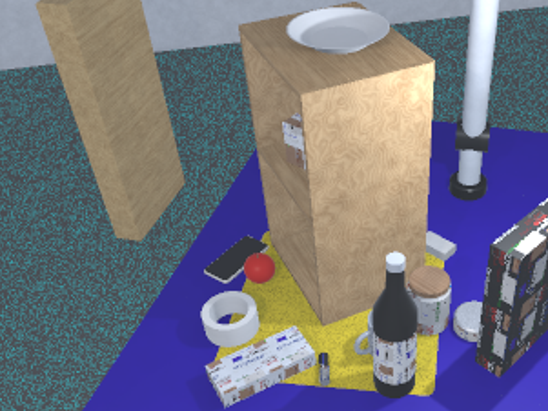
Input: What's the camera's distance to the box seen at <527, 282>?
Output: 1.07 m.
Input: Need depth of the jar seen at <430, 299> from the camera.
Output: 1.22 m.
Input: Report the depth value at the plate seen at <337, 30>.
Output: 1.20 m.
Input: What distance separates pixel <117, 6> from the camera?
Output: 2.76 m.
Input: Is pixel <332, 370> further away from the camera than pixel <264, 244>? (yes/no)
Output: No.
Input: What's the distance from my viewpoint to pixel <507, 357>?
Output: 1.16 m.
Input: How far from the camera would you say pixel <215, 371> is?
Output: 1.23 m.
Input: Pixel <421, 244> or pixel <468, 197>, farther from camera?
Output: Pixel <468, 197>.
